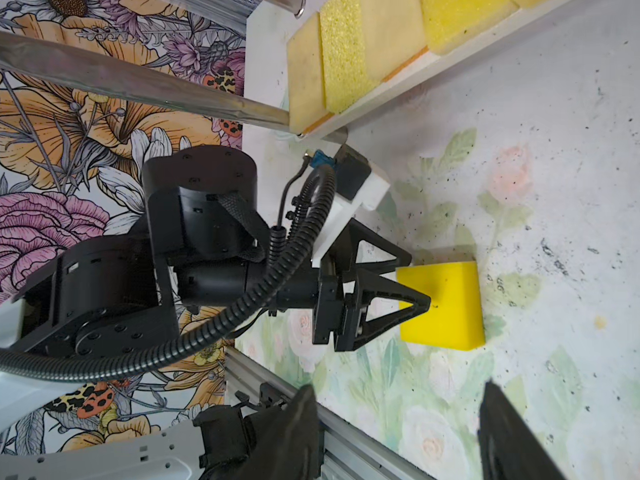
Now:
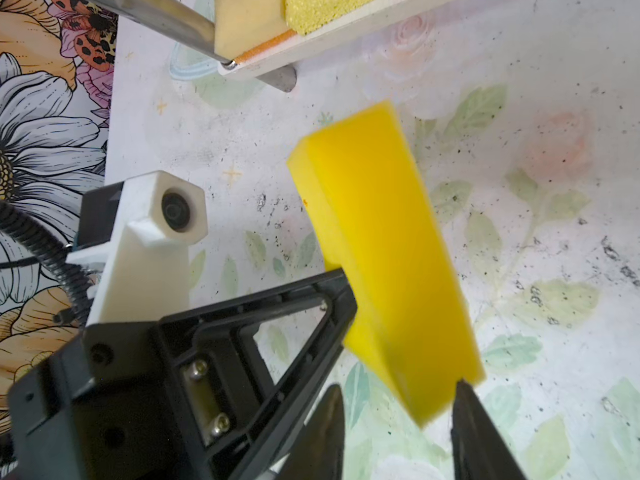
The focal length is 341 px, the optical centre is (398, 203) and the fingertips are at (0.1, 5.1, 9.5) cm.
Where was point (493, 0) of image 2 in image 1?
[464, 68]
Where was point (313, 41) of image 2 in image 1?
[344, 116]
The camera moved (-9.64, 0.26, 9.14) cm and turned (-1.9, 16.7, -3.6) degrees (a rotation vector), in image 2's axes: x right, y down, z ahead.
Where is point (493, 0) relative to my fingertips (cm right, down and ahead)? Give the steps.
In image 1: (464, 68)
Lens distortion: small
With the camera's turn undone = (464, 68) rotated by (1.9, -16.7, 3.6) degrees = (373, 58)
Shift in x = 373 − 493 = -120 px
Pixels from centre = 373 − 398 = -25 px
Depth = (focal length × move right − pixels from centre × move ahead) / shift = (341 × (-9.64) − (-25) × 9.14) / (-120) = (-3287.24 − (-228.5)) / (-120) = -3058.74 / (-120) = 25.5 cm
Right of the camera ≈ 7.2 cm
Down from the camera ≈ -14.2 cm
From the fingertips = (right, down, depth) − fingertips = (7.2, -14.2, 25.5) − (0.1, 5.1, 9.5) = (7.1, -19.3, 16.0) cm
Would closing now pinch that exact spot? no
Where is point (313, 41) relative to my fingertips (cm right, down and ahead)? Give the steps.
In image 1: (344, 116)
Lens distortion: small
With the camera's turn undone = (344, 116) rotated by (1.9, -16.7, 3.6) degrees = (240, 88)
Shift in x = 240 − 313 = -73 px
Pixels from centre = 240 − 398 = -158 px
Depth = (focal length × move right − pixels from centre × move ahead) / shift = (341 × (-9.64) − (-158) × 9.14) / (-73) = (-3287.24 − (-1444.12)) / (-73) = -1843.12 / (-73) = 25.2 cm
Right of the camera ≈ -6.3 cm
Down from the camera ≈ -11.2 cm
From the fingertips = (right, down, depth) − fingertips = (-6.3, -11.2, 25.2) − (0.1, 5.1, 9.5) = (-6.4, -16.3, 15.7) cm
Would closing now pinch that exact spot? no
